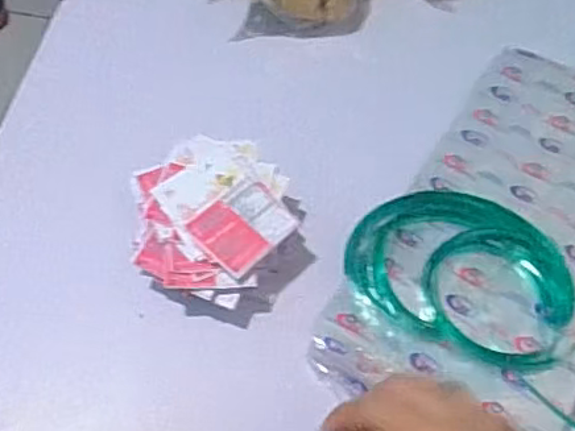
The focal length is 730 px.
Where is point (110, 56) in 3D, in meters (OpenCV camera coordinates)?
(-0.153, -0.137, 0.619)

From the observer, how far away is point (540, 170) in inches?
21.78

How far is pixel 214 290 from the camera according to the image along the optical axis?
47.2 cm

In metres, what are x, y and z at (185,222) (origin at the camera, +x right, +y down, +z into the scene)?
(-0.069, 0.004, 0.485)

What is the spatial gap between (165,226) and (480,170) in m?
0.234

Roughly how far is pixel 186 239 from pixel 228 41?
0.782ft

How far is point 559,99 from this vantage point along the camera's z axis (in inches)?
23.50

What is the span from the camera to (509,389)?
1.511 ft

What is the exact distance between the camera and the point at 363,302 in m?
0.485

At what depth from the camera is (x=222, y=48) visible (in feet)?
2.104

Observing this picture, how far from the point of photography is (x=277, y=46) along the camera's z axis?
645 millimetres

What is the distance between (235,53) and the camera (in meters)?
0.640

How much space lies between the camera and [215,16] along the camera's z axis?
65.6 centimetres

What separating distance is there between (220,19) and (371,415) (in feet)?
1.367

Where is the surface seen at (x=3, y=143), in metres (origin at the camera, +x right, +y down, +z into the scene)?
(-0.223, -0.057, 0.557)

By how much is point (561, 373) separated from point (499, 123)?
19.9cm
